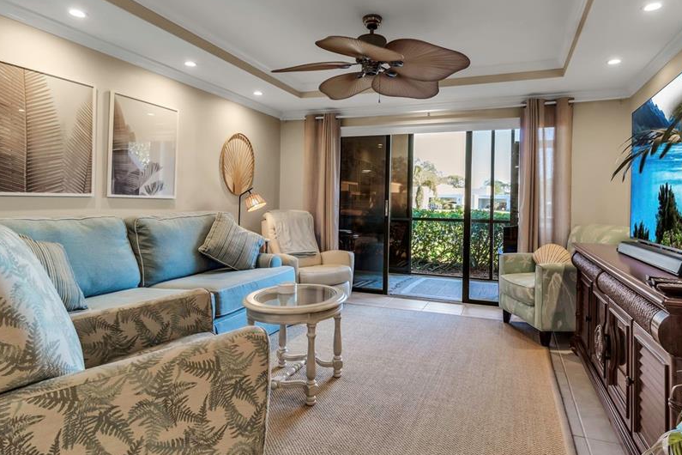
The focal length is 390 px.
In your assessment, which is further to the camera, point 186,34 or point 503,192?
point 503,192

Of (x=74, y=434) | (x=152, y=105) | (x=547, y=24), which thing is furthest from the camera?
(x=152, y=105)

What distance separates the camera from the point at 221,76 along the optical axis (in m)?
3.70

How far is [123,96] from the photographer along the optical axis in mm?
3152

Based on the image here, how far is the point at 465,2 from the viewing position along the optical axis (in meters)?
2.39

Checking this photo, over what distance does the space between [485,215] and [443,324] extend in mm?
1493

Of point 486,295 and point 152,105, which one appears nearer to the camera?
point 152,105

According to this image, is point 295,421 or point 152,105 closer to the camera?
point 295,421

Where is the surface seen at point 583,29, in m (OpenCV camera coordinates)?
(1.59, -1.29, 2.38)

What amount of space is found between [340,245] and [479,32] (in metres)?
3.11

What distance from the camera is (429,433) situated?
201cm

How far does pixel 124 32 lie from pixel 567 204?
4.14m

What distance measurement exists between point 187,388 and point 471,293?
3.94m

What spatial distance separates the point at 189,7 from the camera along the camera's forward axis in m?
2.62

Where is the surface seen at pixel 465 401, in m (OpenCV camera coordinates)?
(0.73, 1.01, 2.32)

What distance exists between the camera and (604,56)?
9.16ft

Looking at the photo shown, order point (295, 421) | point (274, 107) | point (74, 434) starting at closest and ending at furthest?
point (74, 434) → point (295, 421) → point (274, 107)

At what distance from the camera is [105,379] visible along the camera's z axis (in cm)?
114

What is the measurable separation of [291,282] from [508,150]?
2.81 metres

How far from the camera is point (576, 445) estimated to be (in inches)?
75.4

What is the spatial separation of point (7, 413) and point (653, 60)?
406 cm

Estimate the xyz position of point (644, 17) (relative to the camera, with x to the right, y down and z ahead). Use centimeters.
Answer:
(183, -126, 217)

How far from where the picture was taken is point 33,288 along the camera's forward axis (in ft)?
3.81
